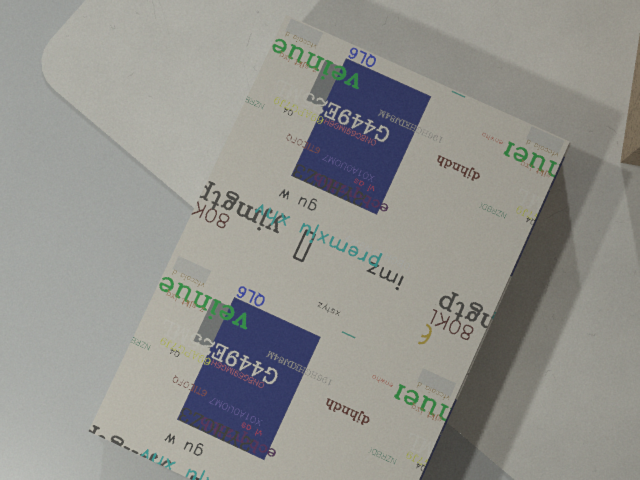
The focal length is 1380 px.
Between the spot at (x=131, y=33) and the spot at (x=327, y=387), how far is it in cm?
Just about 18.8 cm.
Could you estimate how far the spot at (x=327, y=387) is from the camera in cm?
Somewhere near 59.1 cm.
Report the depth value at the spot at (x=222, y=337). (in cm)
Close to 59.4 cm.
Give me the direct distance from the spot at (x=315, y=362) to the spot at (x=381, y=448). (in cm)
roughly 4.6 cm
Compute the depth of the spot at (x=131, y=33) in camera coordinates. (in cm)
The spot at (x=131, y=33) sits about 63.9 cm away.
